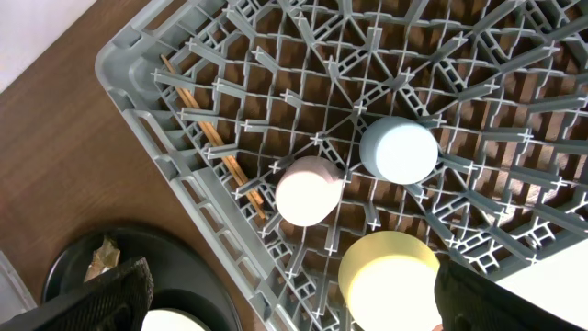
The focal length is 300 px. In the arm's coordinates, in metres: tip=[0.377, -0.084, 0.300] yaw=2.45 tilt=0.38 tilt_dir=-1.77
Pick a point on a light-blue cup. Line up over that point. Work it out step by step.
Light-blue cup: at (399, 147)
Where the gripper would land: (331, 179)
Offset right in the picture: about 0.062 m
Offset up in the picture: about 0.033 m
Picture right, in the arm's axes = (cos(yaw), sin(yaw)) = (cos(2.45), sin(2.45)) = (-0.770, 0.638)
Picture up, in the arm's axes = (-sin(yaw), cos(yaw)) = (-0.638, -0.770)
Move = offset right * picture right + offset up * picture up = 0.062 * (-0.770, 0.638) + 0.033 * (-0.638, -0.770) = (-0.069, 0.014) m
Goal = tip + move = (0.377, -0.084) + (-0.069, 0.014) = (0.308, -0.070) m
Length of the move = sqrt((-0.069)^2 + 0.014^2) = 0.070 m
Lined up to begin with (within 0.02 m)? 0.070 >= 0.02, so no
